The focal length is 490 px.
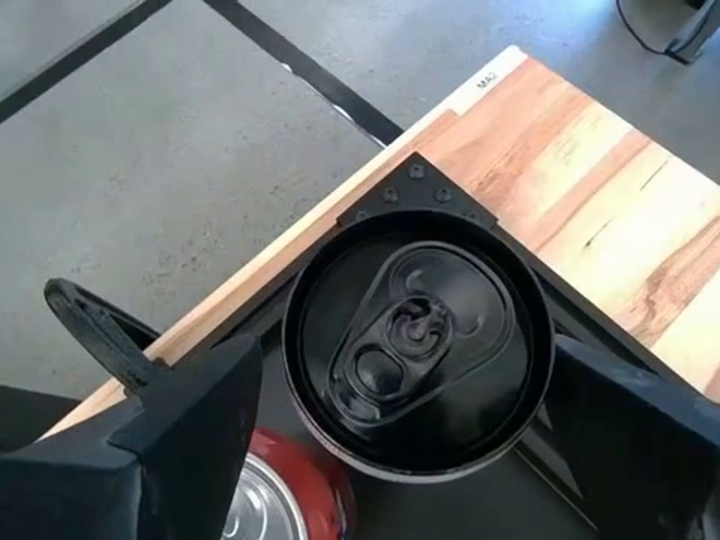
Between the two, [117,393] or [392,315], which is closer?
[392,315]

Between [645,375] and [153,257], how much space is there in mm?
1201

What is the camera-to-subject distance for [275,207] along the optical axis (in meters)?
1.185

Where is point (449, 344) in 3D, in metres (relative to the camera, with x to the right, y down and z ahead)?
(0.018, 0.015, 0.098)

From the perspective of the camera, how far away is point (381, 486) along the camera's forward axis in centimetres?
23.0

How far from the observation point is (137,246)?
1166 millimetres

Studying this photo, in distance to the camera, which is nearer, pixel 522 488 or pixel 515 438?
pixel 515 438

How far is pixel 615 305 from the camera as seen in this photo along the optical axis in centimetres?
24.6

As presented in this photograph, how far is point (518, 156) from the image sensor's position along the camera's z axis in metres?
0.286

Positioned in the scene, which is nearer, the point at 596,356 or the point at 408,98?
the point at 596,356

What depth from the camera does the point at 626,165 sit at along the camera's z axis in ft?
0.933

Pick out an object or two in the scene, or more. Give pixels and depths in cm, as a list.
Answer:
- dark-topped can [417,344]: 9.9 cm

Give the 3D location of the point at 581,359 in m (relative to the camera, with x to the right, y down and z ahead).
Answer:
(0.041, 0.016, 0.090)

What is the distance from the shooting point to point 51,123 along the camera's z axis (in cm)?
130.8

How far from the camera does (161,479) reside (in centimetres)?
6.2

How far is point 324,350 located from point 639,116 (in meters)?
1.417

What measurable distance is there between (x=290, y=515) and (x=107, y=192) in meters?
1.292

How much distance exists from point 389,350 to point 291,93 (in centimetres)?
131.3
